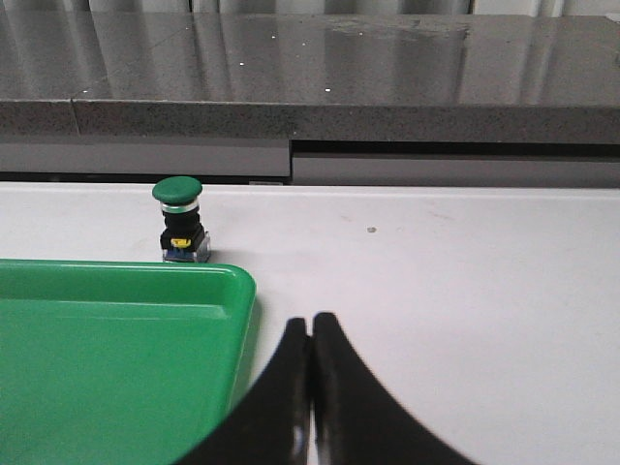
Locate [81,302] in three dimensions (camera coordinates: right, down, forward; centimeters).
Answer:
(-17.5, 6.3, 37.3)

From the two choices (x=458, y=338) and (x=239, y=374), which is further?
(x=458, y=338)

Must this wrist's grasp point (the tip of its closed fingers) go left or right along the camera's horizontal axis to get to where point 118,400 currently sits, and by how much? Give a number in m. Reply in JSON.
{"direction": "left", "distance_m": 0.119}

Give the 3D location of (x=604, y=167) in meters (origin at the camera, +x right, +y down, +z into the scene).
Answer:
(0.330, -0.060, 0.533)

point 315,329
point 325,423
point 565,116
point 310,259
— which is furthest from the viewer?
point 565,116

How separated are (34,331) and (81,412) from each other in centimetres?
9.1

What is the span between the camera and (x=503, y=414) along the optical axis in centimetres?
29.0

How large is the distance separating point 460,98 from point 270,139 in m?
0.20

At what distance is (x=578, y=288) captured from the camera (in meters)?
0.39

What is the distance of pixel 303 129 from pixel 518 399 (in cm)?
32.1

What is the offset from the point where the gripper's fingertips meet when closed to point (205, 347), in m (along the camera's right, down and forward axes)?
(-0.074, 0.056, 0.218)

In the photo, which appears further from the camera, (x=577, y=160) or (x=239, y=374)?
(x=577, y=160)

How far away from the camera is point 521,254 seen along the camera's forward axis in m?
0.43

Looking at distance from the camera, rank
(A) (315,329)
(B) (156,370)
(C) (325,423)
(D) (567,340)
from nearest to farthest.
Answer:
(C) (325,423), (A) (315,329), (B) (156,370), (D) (567,340)

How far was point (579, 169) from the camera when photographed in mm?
535

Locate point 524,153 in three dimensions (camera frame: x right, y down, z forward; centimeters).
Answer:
(24.2, -7.5, 53.5)

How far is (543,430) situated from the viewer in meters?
0.28

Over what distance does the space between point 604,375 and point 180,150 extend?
442 mm

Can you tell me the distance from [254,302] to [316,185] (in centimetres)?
21.6

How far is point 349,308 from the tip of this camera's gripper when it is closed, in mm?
258

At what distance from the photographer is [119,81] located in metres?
0.55

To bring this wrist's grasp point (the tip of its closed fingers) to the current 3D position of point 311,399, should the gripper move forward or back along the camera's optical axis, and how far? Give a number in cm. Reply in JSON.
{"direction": "back", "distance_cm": 3.0}

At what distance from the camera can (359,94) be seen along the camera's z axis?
20.45 inches

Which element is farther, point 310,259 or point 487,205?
point 487,205

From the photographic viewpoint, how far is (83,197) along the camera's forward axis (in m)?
0.52

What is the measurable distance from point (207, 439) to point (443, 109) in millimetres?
469

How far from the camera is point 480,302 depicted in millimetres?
376
